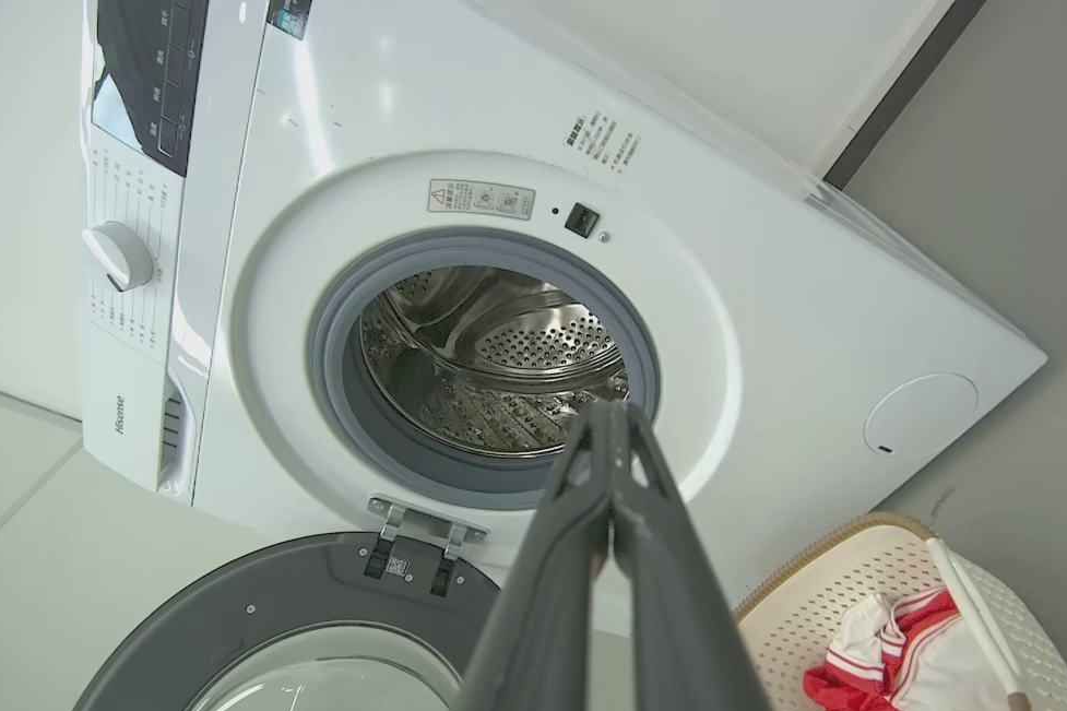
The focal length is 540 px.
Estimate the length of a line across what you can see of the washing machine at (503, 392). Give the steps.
Real size ≈ 92.2 cm
Endpoints: (82, 392), (1010, 392)
Size in the image = 1010 - 82 = 928 px
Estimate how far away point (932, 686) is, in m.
0.46
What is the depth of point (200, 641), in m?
0.51
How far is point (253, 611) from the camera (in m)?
0.53
